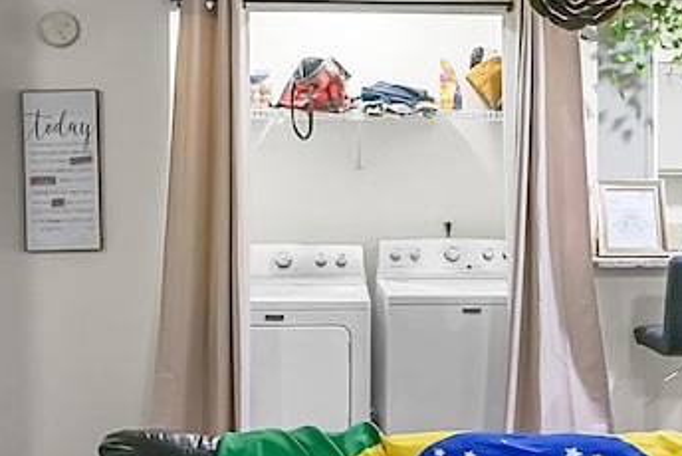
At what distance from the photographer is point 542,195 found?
373 cm

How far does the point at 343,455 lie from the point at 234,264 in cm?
191

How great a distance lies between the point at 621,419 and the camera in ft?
13.3

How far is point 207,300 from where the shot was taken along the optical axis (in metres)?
3.82

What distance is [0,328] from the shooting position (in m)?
3.94

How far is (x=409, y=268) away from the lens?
4.93 m

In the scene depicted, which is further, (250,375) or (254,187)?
(254,187)

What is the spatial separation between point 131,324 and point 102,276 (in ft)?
0.69

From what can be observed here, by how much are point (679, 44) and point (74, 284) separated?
2499 millimetres

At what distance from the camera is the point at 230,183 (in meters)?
3.76

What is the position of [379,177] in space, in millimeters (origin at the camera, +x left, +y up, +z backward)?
(-192, 251, -5120)

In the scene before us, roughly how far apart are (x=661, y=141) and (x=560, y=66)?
2945 mm

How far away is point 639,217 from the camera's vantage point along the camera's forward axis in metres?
4.04

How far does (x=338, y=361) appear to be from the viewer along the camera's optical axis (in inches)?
171

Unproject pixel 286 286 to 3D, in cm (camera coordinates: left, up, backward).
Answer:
(25, -27, -480)

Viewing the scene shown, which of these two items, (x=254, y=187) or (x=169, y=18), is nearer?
(x=169, y=18)

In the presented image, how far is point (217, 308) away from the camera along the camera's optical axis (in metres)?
3.77

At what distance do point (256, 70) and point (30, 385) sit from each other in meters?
1.86

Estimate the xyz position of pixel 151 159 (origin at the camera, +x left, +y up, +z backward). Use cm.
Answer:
(71, 26, -391)

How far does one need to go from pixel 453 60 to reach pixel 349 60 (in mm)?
516
